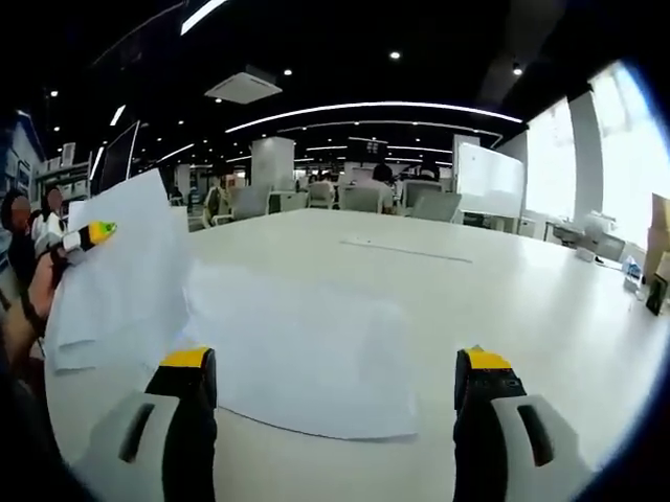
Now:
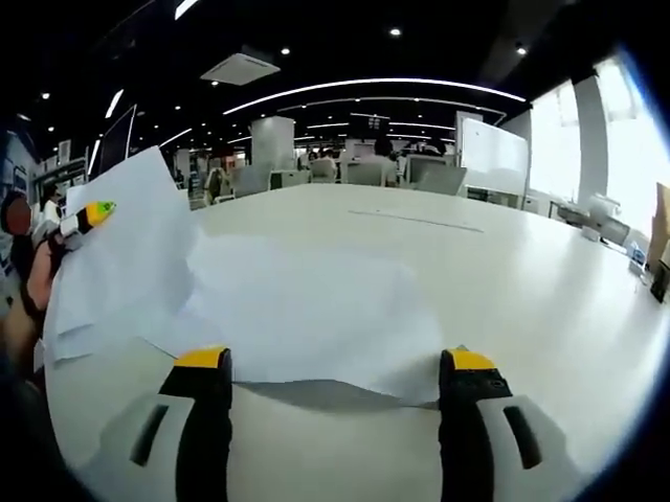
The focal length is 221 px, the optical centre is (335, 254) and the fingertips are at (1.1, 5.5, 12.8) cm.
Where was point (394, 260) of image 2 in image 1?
[384, 296]
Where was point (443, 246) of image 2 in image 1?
[436, 278]
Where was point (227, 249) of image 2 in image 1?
[219, 278]
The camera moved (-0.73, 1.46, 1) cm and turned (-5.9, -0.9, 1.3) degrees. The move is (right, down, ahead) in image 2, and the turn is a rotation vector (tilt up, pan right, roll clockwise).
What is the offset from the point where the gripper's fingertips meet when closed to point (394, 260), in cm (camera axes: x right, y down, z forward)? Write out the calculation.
Match in image 1: (384, 296)
Lens distortion: small
Without the rotation = (384, 296) rotated by (5.9, 0.9, -1.3) degrees = (388, 272)
Parallax in y = 272 - 260 = 12 px
Pixels from centre = 272 - 254 = 18 px
Depth = (focal length * move down - pixels from centre * move ahead) / parallax = (221 * 1.46 - 18 * 1) / 12 = (322.66 - 18) / 12 = 304.66 / 12 = 25.4 cm
Right of the camera: about 6.9 cm
Down from the camera: about 0.8 cm
From the fingertips = (right, down, depth) - fingertips = (6.9, 0.8, 25.4) - (1.1, 5.5, 12.8) = (5.8, -4.7, 12.6) cm
Between the fingers? no
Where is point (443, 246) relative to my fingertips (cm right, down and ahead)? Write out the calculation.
Match in image 1: (436, 278)
Lens distortion: small
Without the rotation = (436, 278) rotated by (5.9, 0.9, -1.3) degrees = (440, 253)
Parallax in y = 253 - 246 = 7 px, too small to triangulate
Estimated depth: about 29.9 cm
Right of the camera: about 15.9 cm
Down from the camera: about -1.2 cm
From the fingertips = (right, down, depth) - fingertips = (15.9, -1.2, 29.9) - (1.1, 5.5, 12.8) = (14.8, -6.7, 17.1) cm
Between the fingers? no
